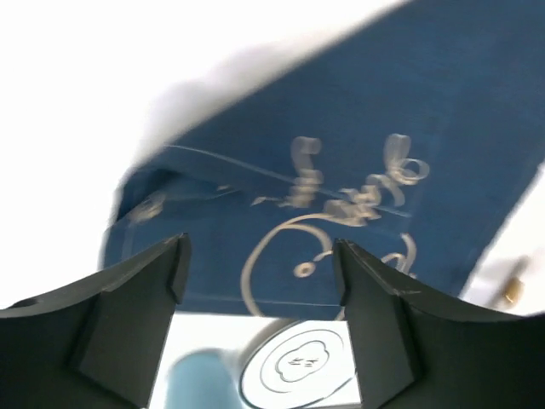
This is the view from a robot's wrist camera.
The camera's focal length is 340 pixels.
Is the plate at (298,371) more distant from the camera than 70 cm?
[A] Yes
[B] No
[B]
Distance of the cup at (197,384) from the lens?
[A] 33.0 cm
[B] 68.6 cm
[A]
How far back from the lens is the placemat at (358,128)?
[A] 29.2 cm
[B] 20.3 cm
[A]
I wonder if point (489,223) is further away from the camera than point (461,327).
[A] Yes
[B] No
[A]
